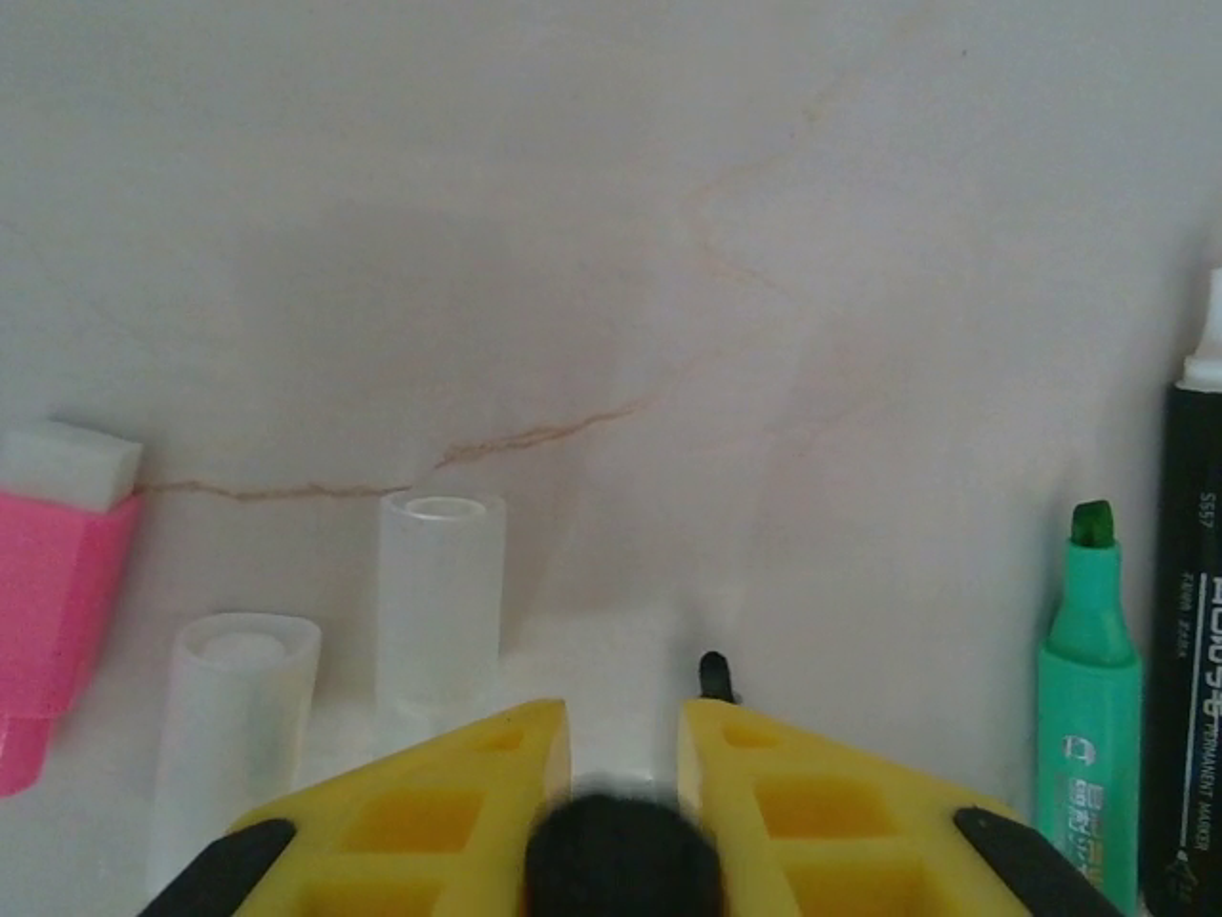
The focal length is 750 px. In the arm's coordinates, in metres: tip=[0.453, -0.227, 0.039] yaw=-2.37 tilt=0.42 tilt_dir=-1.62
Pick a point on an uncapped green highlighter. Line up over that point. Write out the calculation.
Uncapped green highlighter: at (1089, 673)
Where the gripper would land: (587, 678)
Offset right in the image ≈ 0.082 m
Offset up in the image ≈ -0.006 m
Image right, in the arm's axes = (cos(yaw), sin(yaw)) = (cos(-2.37), sin(-2.37)) = (-0.717, -0.697)
Image up, in the arm's axes = (-sin(yaw), cos(yaw)) = (0.697, -0.717)
Move = offset right · image right + offset up · image up = 0.082 · (-0.717, -0.697) + (-0.006) · (0.697, -0.717) = (-0.063, -0.053) m
New position = tip + move = (0.453, -0.227) + (-0.063, -0.053) = (0.390, -0.280) m
Distance to move = √((-0.063)² + (-0.053)²) = 0.082 m
Already lined up (within 0.02 m)? 0.082 ≥ 0.02, so no
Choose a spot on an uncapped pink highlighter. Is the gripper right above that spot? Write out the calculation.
Uncapped pink highlighter: at (58, 595)
Where the gripper would land: (587, 678)
Offset right in the image ≈ -0.061 m
Offset up in the image ≈ 0.023 m
Image right, in the arm's axes = (cos(yaw), sin(yaw)) = (cos(-2.37), sin(-2.37)) = (-0.717, -0.697)
Image up, in the arm's axes = (-sin(yaw), cos(yaw)) = (0.697, -0.717)
Move = offset right · image right + offset up · image up = -0.061 · (-0.717, -0.697) + 0.023 · (0.697, -0.717) = (0.060, 0.026) m
New position = tip + move = (0.453, -0.227) + (0.060, 0.026) = (0.513, -0.201) m
Distance to move = √(0.060² + 0.026²) = 0.065 m
Lined up (within 0.02 m)? 0.065 ≥ 0.02, so no
